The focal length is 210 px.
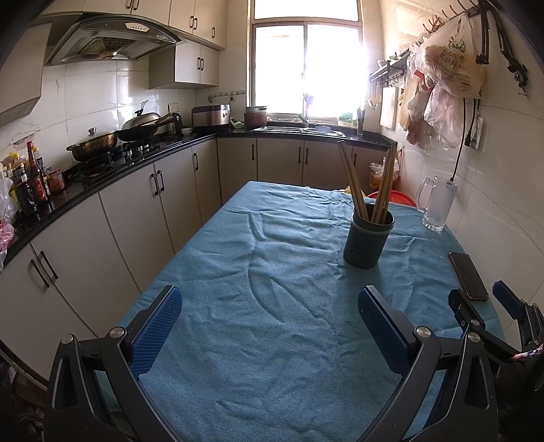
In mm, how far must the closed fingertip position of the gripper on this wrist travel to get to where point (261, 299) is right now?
195

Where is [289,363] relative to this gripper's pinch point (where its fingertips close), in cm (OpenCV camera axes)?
(2.4, 13.6, 8.7)

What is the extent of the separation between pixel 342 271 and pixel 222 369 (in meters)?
0.262

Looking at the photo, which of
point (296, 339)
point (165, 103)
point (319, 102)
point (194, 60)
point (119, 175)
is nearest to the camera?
point (296, 339)

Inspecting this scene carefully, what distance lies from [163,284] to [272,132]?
146.8 cm

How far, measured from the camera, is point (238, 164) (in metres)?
1.685

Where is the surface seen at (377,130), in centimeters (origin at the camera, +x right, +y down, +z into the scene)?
(101.5, -91.4, 164.6)

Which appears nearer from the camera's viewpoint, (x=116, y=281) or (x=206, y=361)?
(x=206, y=361)

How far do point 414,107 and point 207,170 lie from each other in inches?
58.67

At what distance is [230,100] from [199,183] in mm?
1089

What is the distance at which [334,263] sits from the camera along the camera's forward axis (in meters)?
0.381

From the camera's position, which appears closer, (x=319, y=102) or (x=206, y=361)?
(x=206, y=361)

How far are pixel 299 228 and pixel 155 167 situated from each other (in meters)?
0.938

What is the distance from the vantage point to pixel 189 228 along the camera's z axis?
4.762 ft

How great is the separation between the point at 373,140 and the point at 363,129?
35.5cm

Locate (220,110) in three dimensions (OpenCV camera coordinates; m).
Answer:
(-0.420, -0.961, 1.512)

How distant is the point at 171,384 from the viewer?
0.582 feet

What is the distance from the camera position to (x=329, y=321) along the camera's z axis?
27.3 centimetres

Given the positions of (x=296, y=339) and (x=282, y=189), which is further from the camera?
(x=282, y=189)

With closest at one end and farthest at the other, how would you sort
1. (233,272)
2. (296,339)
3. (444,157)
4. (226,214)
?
1. (296,339)
2. (233,272)
3. (226,214)
4. (444,157)

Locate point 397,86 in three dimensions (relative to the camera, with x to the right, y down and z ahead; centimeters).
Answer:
(94.5, -104.1, 108.3)

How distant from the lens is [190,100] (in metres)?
1.855

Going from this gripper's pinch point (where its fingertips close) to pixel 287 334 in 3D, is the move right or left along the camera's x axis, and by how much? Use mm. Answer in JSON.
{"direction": "right", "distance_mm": 23}

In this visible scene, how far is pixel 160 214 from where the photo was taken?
111.3 centimetres

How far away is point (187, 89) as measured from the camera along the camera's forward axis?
173.5cm

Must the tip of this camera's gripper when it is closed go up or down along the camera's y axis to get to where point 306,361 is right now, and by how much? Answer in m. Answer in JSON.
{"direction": "down", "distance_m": 0.135}

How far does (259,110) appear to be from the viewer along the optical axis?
1.726m
